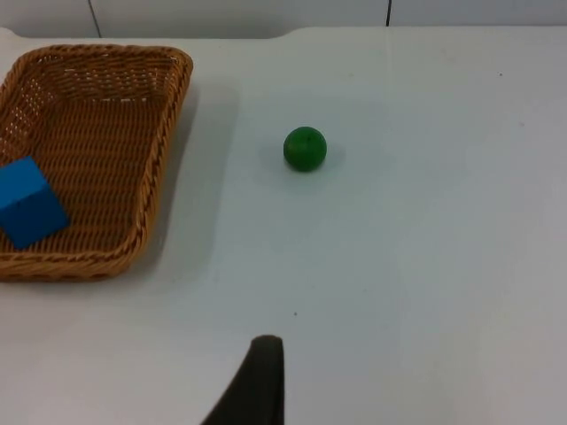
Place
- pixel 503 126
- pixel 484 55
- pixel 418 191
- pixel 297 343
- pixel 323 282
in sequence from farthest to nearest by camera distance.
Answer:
pixel 484 55 → pixel 503 126 → pixel 418 191 → pixel 323 282 → pixel 297 343

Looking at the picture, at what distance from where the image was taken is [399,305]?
0.446 m

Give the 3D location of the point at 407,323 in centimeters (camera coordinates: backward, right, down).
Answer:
(-43.4, 10.0, 7.7)

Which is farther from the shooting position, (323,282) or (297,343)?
(323,282)

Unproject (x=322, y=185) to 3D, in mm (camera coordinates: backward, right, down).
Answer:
(-538, 40, -42)

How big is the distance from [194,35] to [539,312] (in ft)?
1.868

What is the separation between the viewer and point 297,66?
673 mm

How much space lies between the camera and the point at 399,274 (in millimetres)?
465

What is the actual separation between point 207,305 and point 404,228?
0.192 metres

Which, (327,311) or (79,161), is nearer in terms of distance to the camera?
(327,311)

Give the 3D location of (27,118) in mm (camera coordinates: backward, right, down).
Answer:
(-573, -267, -115)

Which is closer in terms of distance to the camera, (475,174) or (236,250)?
(236,250)

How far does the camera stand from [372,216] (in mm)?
509

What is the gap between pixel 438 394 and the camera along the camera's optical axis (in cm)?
39.7

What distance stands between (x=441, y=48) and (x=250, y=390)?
0.681 metres

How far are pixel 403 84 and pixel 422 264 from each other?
0.264 meters

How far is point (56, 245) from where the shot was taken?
0.481 m

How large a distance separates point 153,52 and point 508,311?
1.437 feet

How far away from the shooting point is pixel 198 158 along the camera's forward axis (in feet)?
1.871

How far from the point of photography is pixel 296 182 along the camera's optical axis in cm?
54.2

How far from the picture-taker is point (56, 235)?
0.488 m

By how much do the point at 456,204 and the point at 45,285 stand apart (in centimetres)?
38.0

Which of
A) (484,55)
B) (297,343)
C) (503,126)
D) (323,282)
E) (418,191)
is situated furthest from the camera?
(484,55)
